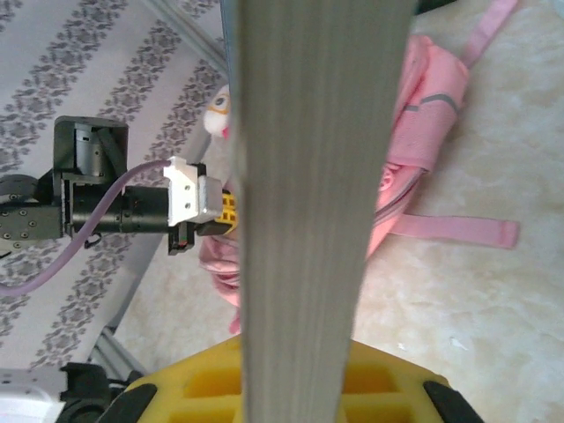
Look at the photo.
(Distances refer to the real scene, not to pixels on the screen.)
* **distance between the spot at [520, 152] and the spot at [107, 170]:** 43 centimeters
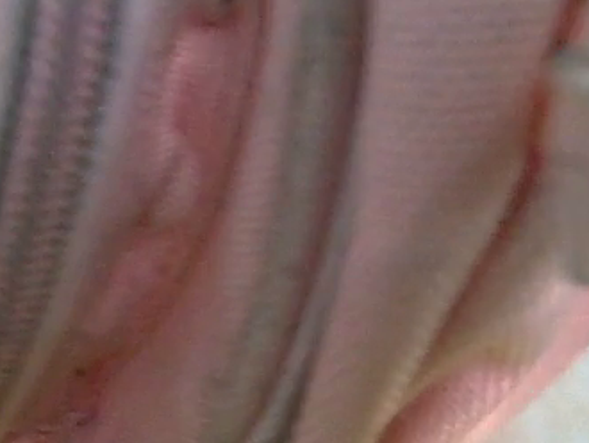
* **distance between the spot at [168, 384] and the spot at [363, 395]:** 2 centimeters
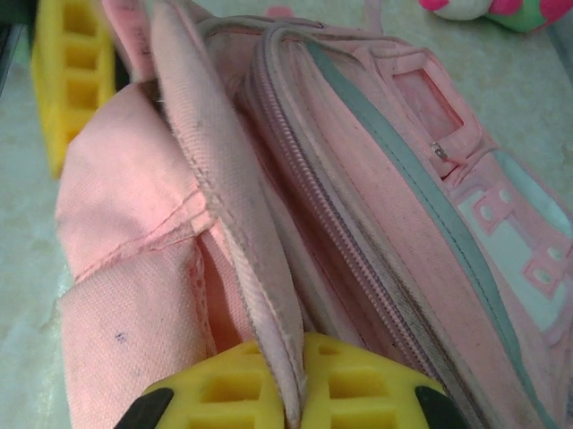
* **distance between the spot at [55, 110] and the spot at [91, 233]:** 5 centimeters
